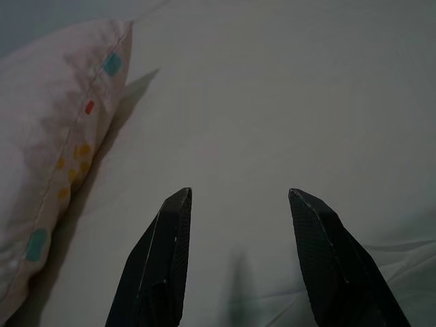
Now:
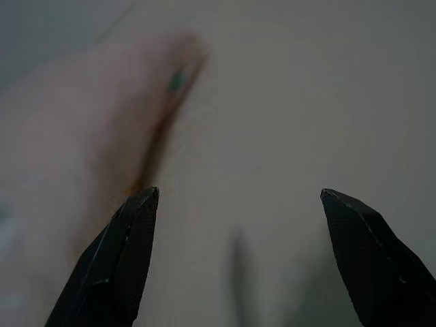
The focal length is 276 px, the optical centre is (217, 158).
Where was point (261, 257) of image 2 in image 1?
[232, 217]
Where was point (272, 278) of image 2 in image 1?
[238, 234]
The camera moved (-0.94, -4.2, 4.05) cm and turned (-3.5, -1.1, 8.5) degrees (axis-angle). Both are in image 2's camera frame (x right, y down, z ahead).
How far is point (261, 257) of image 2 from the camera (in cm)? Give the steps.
In image 1: (232, 217)
Lens distortion: small
Corrected for the turn = (232, 217) rotated by (3.5, 1.1, -8.5) degrees = (244, 196)
Shift in y = 196 - 257 = -61 px
Pixels from centre = 196 - 158 = 38 px
Depth = (focal length * move down - pixels from centre * move ahead) / shift = (276 * (-4.2) - 38 * 4.05) / (-61) = (-1159.2 - 153.9) / (-61) = -1313.1 / (-61) = 21.5 cm
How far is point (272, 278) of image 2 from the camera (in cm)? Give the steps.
In image 1: (238, 234)
Lens distortion: small
Corrected for the turn = (238, 234) rotated by (3.5, 1.1, -8.5) degrees = (253, 212)
Shift in y = 212 - 278 = -66 px
Pixels from centre = 212 - 158 = 54 px
Depth = (focal length * move down - pixels from centre * move ahead) / shift = (276 * (-4.2) - 54 * 4.05) / (-66) = (-1159.2 - 218.7) / (-66) = -1377.9 / (-66) = 20.9 cm
